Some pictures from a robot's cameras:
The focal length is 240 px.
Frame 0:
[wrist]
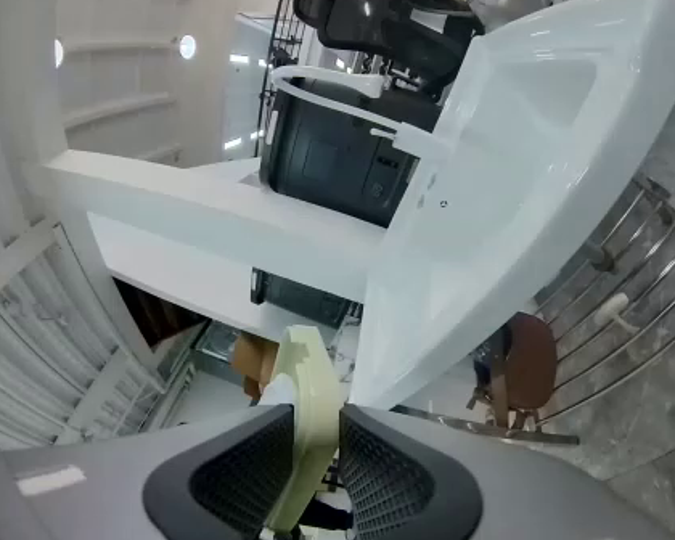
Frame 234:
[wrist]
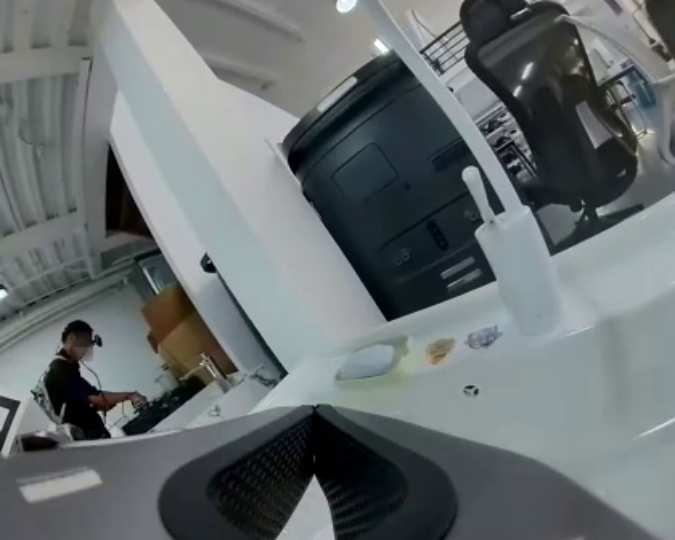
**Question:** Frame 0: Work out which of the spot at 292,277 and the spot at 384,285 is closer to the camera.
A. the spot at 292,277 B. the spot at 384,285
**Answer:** B.

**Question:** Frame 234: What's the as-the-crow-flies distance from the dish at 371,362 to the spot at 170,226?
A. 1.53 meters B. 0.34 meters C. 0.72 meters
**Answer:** A.

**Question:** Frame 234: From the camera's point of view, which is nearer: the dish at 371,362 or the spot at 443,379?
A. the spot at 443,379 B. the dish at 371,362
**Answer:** A.

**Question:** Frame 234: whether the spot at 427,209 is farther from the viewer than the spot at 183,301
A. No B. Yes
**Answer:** A.

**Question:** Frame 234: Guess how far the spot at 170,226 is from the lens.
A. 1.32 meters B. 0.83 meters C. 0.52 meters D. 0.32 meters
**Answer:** A.

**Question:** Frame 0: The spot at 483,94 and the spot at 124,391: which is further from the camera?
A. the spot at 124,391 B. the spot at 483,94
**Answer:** A.

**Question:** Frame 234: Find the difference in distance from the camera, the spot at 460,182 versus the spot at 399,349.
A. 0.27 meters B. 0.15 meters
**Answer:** A.

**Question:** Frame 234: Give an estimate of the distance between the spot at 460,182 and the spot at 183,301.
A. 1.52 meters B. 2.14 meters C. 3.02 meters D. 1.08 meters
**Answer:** A.

